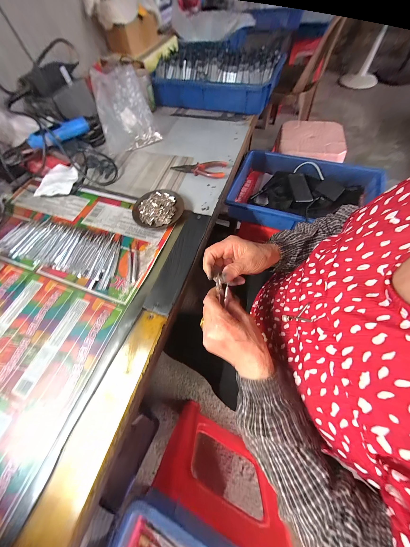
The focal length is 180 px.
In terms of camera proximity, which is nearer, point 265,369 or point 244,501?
point 265,369

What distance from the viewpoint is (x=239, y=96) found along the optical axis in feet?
1.92

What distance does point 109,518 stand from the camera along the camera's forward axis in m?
0.58

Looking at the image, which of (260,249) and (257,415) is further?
(260,249)

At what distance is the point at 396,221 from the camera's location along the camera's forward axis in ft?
0.65

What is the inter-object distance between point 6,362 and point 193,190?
0.49 m

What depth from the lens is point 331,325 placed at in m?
0.20

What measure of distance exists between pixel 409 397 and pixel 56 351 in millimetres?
423

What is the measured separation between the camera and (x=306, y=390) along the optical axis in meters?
0.21

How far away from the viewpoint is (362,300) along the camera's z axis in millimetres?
188

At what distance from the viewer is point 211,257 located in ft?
0.86

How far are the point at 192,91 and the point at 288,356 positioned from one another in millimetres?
855

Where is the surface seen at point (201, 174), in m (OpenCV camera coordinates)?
(-0.008, -0.258, 0.457)

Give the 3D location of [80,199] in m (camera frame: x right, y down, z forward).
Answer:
(-0.316, -0.189, 0.447)

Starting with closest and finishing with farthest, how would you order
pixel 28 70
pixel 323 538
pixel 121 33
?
1. pixel 323 538
2. pixel 28 70
3. pixel 121 33

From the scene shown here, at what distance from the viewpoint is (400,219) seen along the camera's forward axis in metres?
0.20

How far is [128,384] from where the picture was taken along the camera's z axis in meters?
0.26

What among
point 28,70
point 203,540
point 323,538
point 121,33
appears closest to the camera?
point 323,538

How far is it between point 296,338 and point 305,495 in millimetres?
154

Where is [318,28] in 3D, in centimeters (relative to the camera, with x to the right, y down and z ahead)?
(69.1, -149.8, 107.0)

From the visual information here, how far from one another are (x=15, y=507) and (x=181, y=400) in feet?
2.17

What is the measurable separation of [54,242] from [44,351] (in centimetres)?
20.8

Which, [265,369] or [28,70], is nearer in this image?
[265,369]
